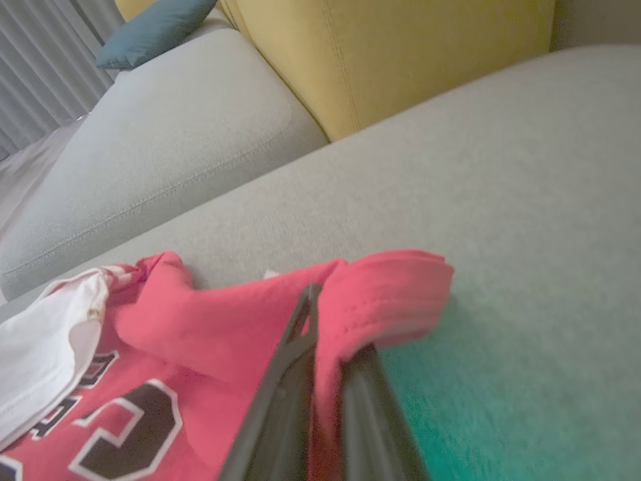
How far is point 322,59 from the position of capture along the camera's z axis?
0.409 metres

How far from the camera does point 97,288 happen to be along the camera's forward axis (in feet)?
0.645

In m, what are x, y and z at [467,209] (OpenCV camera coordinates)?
(0.083, -0.017, 0.186)

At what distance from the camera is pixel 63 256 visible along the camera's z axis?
18.24 inches

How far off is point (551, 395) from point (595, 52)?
0.341 metres

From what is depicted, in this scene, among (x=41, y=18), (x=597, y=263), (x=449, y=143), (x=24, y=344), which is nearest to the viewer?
(x=597, y=263)

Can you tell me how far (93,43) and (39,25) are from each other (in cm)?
39.5

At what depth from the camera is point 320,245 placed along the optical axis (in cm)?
20.2

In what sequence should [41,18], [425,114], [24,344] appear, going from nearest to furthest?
[24,344]
[425,114]
[41,18]

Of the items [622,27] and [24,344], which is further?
[622,27]

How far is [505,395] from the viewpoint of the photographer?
11.5 cm

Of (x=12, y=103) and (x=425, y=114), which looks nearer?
(x=425, y=114)

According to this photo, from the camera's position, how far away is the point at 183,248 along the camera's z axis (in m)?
0.257

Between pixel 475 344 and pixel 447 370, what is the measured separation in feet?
0.054

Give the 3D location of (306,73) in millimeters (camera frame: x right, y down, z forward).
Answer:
(-19, -231, 475)

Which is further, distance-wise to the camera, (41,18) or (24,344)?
(41,18)

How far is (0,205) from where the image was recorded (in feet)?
6.629

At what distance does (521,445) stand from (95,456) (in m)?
0.156

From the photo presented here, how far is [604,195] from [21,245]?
2.196 ft

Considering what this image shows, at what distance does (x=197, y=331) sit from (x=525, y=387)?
0.137 m

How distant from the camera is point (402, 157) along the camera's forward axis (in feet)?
0.817

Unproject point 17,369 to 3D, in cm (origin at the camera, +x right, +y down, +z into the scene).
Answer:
(-17.4, 7.4, 17.8)

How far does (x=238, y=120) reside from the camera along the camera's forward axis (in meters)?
0.504
